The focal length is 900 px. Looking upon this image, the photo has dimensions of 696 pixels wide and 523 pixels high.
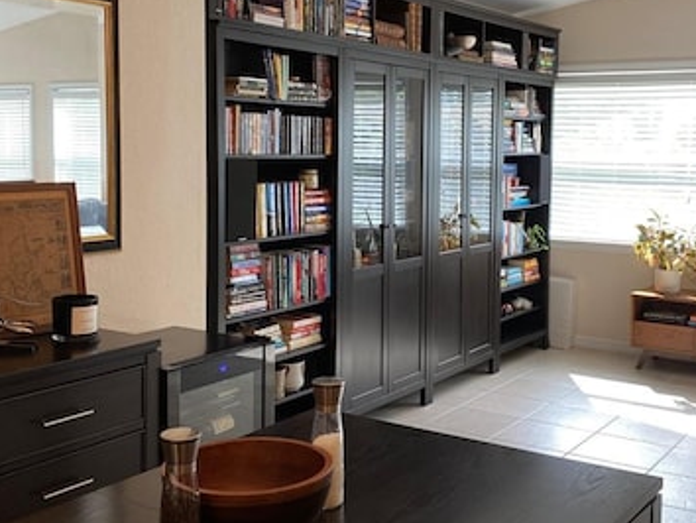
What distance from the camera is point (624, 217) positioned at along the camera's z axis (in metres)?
6.41

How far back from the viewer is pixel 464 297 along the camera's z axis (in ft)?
18.0

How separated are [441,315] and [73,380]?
3.05m

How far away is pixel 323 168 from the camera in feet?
14.7

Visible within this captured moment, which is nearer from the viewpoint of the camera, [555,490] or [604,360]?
[555,490]

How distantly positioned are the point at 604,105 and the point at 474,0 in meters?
1.26

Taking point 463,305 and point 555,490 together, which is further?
point 463,305

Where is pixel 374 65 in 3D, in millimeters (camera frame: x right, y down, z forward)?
(136, -990, 4530)

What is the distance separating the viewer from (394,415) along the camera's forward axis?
16.4ft

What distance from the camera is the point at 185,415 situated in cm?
293

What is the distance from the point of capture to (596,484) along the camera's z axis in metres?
1.79

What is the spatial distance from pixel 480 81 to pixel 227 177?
87.8 inches

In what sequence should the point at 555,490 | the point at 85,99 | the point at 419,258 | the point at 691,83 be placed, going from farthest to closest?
1. the point at 691,83
2. the point at 419,258
3. the point at 85,99
4. the point at 555,490

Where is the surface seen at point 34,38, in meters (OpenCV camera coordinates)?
(-0.99, -0.71, 2.91)

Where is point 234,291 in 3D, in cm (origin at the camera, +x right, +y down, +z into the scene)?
(-49, 13, 396)

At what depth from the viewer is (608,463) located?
4.19 metres

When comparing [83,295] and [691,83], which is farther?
[691,83]

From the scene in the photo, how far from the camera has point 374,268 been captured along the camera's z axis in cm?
470

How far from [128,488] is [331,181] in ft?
9.13

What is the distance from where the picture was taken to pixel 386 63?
4599 millimetres

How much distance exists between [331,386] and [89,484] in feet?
4.08

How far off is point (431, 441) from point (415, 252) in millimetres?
3029

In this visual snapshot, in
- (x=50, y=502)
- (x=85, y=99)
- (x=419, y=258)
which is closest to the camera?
(x=50, y=502)
